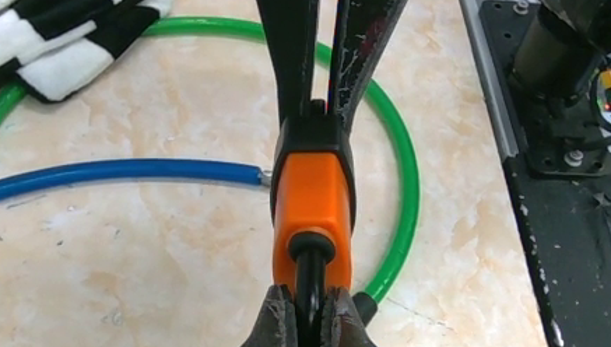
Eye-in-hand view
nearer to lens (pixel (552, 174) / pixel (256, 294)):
pixel (256, 294)
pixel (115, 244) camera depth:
37cm
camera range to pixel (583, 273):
40cm
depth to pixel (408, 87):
50cm
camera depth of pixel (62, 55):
43cm
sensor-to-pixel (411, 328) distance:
37cm
